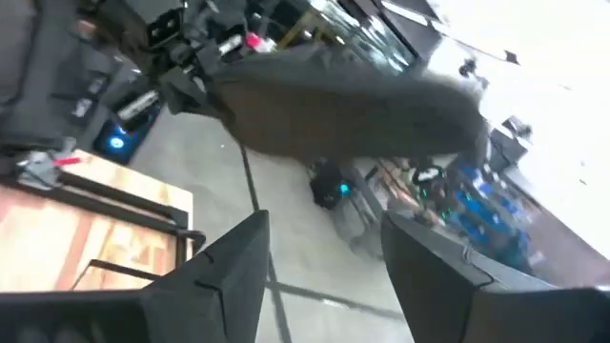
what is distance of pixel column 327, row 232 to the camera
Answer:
11.2 feet
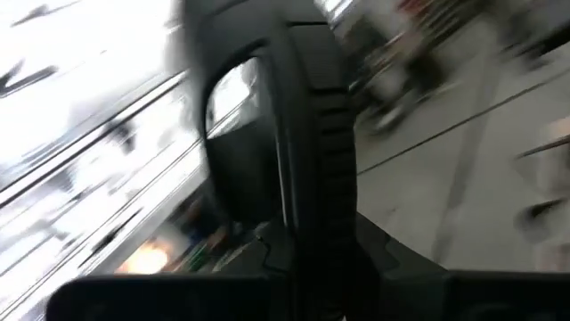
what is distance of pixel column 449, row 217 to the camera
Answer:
7.2 feet
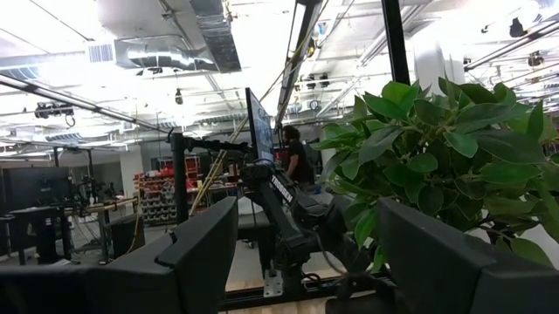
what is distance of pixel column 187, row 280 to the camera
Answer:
0.2 feet
